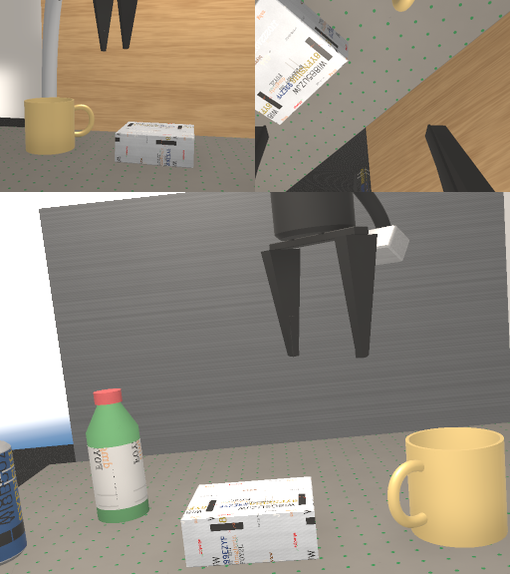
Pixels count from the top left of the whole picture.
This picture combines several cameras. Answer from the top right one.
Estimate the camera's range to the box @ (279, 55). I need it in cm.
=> 21.1 cm.
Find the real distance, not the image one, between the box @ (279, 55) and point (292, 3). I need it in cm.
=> approx 4.9 cm
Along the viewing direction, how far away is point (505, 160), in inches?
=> Roughly 22.5 in.
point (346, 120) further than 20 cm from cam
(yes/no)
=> Yes
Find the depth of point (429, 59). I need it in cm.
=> Somewhere near 28.7 cm.
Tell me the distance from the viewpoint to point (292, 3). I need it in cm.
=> About 20.4 cm.
